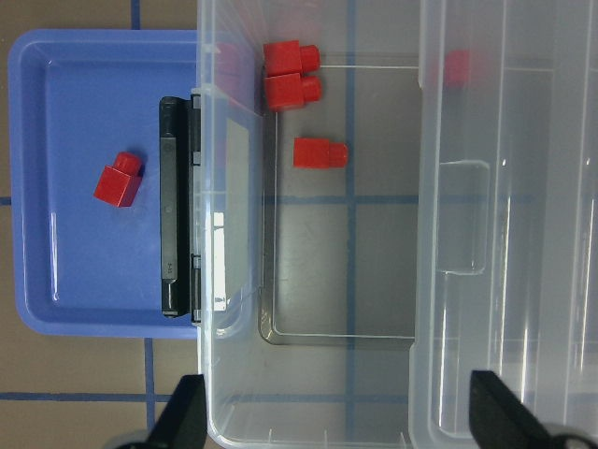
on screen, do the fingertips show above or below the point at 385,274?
Below.

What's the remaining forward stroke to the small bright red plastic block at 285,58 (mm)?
306 mm.

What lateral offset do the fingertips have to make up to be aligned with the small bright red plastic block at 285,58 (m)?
Left 0.031 m.

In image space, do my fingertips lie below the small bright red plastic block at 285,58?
Yes.

